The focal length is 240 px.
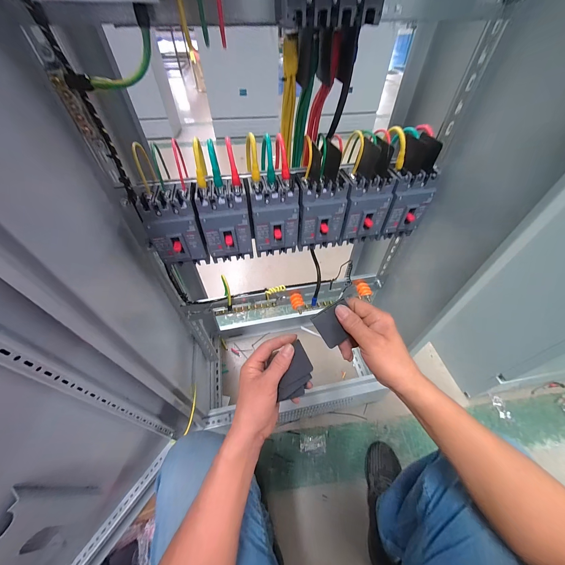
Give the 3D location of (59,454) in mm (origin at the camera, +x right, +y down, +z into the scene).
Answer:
(-329, 254, 352)

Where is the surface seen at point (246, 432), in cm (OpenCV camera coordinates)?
(-4.7, 19.7, 31.3)

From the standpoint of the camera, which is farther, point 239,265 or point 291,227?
point 239,265

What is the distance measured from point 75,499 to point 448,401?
1.814ft

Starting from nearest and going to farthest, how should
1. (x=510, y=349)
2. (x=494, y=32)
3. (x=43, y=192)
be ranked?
(x=43, y=192) < (x=494, y=32) < (x=510, y=349)

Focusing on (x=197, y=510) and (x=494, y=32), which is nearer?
(x=197, y=510)

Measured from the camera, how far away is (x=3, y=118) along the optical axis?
0.230m

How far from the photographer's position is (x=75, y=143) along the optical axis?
32.9 cm

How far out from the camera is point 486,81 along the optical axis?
36.9cm

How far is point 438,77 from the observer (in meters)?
0.440

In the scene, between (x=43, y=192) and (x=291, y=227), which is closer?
(x=43, y=192)

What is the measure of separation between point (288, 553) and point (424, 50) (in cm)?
120.7

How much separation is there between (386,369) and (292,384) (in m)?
0.127

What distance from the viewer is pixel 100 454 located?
413 mm

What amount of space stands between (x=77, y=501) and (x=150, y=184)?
49.9 centimetres

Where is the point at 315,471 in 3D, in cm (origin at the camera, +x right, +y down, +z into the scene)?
(10.0, 58.4, 73.8)

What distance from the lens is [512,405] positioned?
0.859m

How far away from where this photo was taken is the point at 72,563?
43.1cm

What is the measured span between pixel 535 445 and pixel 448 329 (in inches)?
16.32

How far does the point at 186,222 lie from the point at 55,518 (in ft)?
1.513

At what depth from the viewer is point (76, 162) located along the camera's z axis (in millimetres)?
328

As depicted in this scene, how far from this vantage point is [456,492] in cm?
35.8

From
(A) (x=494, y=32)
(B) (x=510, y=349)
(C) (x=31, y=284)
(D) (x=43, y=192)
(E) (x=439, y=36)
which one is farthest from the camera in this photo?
(B) (x=510, y=349)
